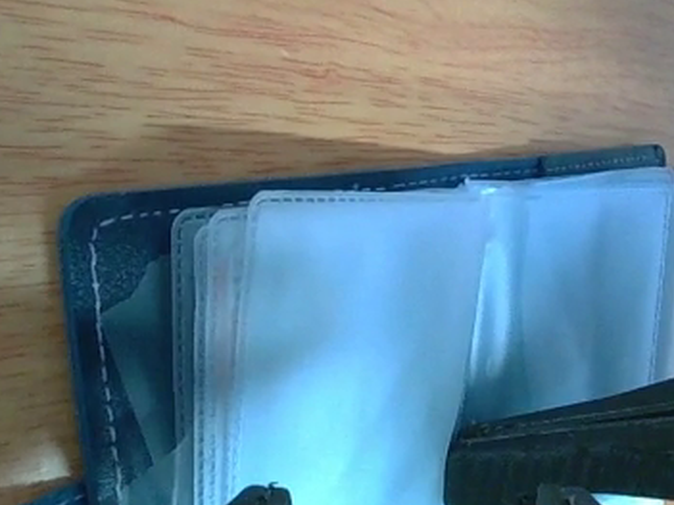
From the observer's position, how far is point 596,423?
0.141 meters

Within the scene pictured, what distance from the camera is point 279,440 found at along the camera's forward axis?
12.4 cm

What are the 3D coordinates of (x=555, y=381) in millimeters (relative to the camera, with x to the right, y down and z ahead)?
(52, 30, 173)

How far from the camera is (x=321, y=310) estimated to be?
0.125 meters

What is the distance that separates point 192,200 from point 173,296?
0.58 inches

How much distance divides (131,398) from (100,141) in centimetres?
3.7

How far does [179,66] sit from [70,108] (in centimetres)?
1.7

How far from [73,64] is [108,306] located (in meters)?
0.033

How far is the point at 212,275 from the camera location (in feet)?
0.369

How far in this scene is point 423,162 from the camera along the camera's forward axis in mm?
146

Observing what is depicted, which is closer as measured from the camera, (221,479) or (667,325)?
(221,479)

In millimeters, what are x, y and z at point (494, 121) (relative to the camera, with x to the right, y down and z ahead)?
(33, -28, 157)

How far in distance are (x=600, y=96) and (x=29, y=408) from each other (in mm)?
143

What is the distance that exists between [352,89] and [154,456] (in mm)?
69

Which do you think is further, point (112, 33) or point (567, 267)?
point (567, 267)

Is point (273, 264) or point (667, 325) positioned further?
point (667, 325)

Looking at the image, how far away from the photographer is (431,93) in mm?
145

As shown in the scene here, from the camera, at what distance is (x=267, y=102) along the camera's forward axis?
12.3cm

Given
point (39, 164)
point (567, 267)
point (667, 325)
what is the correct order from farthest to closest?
point (667, 325) > point (567, 267) > point (39, 164)

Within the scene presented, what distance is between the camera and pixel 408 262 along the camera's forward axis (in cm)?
13.6

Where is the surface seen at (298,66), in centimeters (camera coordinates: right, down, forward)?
(-0.6, -3.0, 12.5)

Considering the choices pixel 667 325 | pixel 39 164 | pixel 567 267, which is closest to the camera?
pixel 39 164

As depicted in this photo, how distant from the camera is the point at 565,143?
17.5 centimetres
